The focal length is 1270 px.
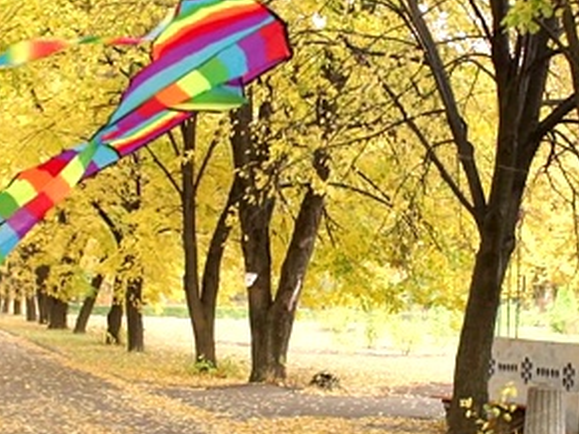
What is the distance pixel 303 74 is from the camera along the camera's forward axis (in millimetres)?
18601

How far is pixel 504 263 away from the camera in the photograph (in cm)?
1557

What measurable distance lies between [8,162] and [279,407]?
1205 centimetres

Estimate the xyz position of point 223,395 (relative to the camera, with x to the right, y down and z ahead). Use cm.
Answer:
(-119, 323, 2328)

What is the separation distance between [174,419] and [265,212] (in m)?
7.92

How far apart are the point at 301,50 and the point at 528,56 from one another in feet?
12.5

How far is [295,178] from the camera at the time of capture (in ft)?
63.8

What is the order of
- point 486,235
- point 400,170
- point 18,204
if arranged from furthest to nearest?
point 400,170, point 486,235, point 18,204

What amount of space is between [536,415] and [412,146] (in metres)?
5.74

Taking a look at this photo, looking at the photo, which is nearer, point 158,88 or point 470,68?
point 158,88

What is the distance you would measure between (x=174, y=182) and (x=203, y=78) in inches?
1011

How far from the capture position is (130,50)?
2409cm

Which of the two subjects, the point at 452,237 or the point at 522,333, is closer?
the point at 452,237

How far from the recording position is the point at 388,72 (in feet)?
56.7

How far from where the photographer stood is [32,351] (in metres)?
36.4

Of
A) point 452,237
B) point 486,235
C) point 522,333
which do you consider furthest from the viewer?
point 522,333

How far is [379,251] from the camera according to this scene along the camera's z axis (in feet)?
83.2

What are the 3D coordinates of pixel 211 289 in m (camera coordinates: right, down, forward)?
(-1.73, 1.61, 28.43)

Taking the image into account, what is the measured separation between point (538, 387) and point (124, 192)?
1868 centimetres

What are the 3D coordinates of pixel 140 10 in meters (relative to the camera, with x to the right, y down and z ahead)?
(-1.92, -2.66, 16.34)

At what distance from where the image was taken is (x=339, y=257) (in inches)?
1029

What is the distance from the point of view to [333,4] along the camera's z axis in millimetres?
17056
